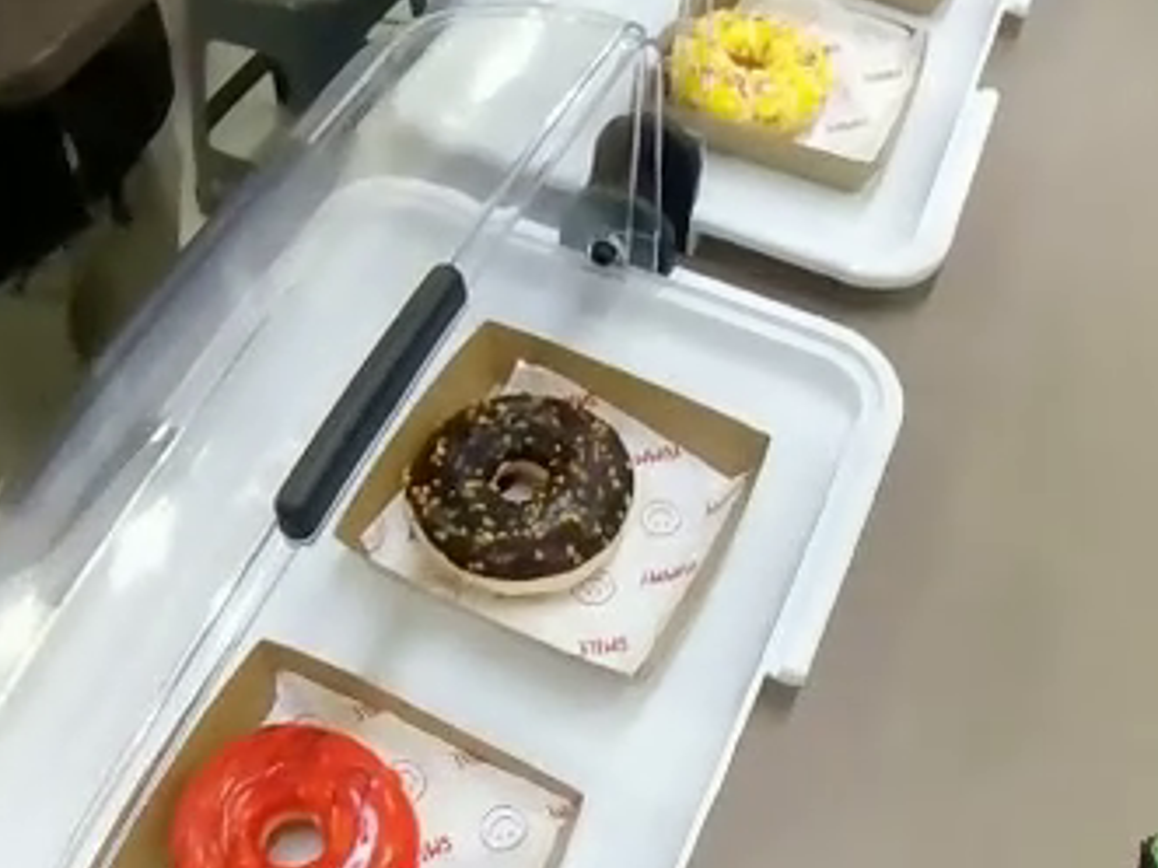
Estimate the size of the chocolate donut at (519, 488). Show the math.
Real size ~ 8.9 cm
Edges: (457, 573), (586, 412)
Size in pixels = sqrt((586 - 457)**2 + (573 - 412)**2) = 206 px
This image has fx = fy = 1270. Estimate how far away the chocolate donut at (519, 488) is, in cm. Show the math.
Distance from the camera = focal length * real size / size in pixels = 1270 * 8.9 / 206 = 54.9 cm
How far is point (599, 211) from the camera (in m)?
0.567
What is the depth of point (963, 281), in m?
0.647
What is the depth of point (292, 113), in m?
1.717
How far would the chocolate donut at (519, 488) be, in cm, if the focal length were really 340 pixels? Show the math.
Distance from the camera = focal length * real size / size in pixels = 340 * 8.9 / 206 = 14.7 cm
